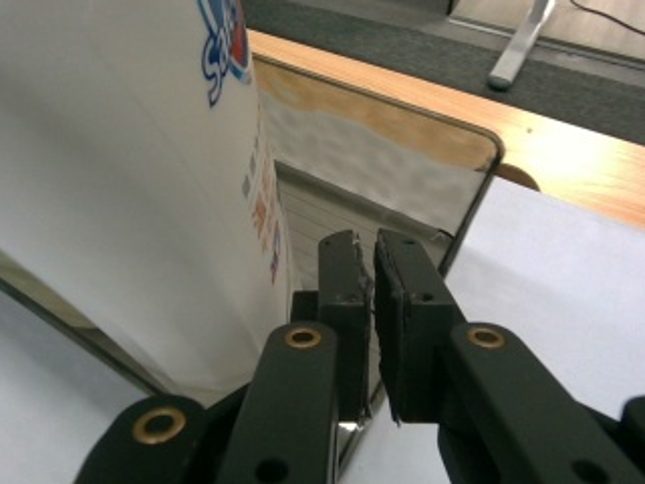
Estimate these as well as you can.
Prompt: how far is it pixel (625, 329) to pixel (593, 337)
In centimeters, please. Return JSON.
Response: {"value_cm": 1.7}

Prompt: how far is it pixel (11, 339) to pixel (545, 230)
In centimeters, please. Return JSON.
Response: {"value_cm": 28.9}

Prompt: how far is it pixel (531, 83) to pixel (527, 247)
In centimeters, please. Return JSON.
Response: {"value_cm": 123.0}

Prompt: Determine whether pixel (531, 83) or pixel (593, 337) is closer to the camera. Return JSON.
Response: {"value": "pixel (593, 337)"}

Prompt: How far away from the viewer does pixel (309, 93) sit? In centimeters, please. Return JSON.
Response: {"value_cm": 22.0}

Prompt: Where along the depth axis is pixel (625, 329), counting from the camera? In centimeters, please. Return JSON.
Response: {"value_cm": 21.0}

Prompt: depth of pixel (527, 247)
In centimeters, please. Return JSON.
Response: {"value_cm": 23.8}

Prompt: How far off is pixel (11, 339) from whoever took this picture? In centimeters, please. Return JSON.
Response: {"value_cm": 22.3}

